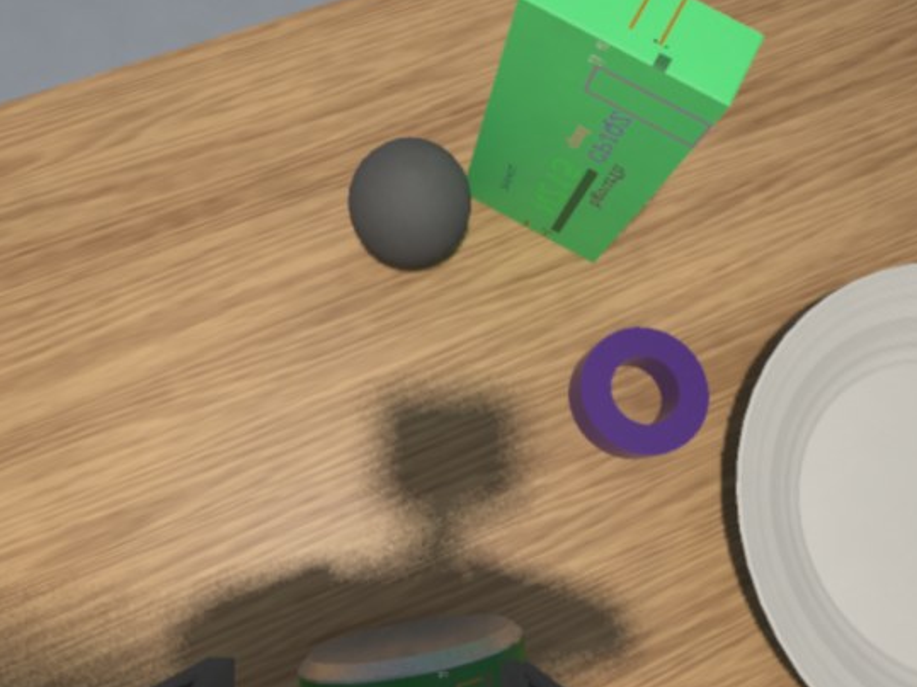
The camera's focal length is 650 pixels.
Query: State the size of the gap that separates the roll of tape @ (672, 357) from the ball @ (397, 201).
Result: 3.1 inches
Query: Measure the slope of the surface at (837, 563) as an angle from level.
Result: 0 deg
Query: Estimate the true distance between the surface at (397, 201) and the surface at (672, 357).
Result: 5.7 inches
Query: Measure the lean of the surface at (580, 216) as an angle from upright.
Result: 0 deg
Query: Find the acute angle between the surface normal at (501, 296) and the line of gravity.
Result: 0 deg
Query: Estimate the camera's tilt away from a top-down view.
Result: 18 deg
